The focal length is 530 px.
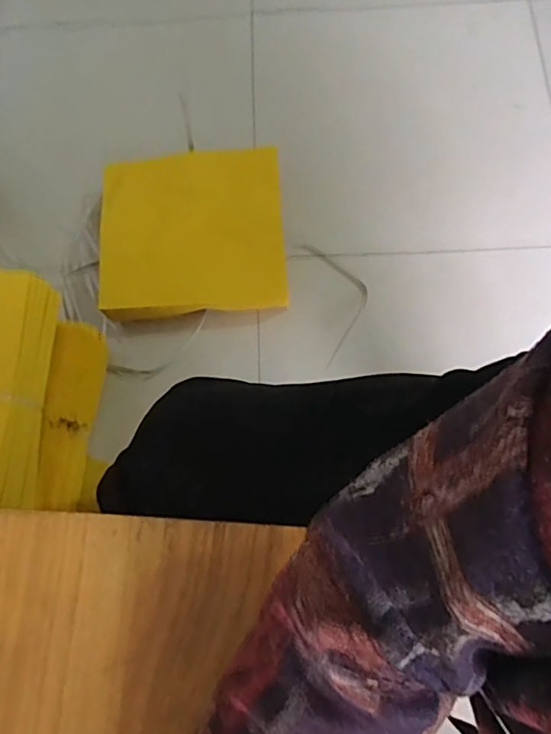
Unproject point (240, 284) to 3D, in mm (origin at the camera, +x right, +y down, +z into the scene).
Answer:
(-61, -142, 905)

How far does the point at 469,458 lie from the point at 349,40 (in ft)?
3.92

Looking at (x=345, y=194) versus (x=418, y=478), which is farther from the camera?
(x=345, y=194)

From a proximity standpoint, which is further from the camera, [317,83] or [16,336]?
[317,83]

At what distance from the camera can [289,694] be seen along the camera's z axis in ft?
0.78

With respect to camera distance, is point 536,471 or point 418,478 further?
point 418,478

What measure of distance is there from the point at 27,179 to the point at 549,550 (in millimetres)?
1104

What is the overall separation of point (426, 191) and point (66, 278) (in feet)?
2.43

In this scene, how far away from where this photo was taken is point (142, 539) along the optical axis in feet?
1.26

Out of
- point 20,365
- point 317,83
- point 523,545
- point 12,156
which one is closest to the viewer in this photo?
point 523,545

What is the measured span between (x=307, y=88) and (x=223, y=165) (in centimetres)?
36.2

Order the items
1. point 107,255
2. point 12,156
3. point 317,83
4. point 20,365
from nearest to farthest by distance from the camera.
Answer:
point 20,365 → point 107,255 → point 12,156 → point 317,83

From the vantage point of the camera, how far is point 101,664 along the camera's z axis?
0.36 m

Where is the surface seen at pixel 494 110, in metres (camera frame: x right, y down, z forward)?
(0.451, -0.530, 1.087)

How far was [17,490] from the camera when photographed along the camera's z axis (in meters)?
0.63

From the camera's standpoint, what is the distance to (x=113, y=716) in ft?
1.15

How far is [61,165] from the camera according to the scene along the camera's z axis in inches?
40.54

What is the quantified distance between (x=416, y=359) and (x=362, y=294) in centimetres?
15.0

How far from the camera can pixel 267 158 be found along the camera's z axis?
922 millimetres

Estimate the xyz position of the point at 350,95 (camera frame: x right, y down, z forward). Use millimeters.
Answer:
(161, -581, 1128)

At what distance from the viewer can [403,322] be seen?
93.2 centimetres

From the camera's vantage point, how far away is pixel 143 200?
89.9cm

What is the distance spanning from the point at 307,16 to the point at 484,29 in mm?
367
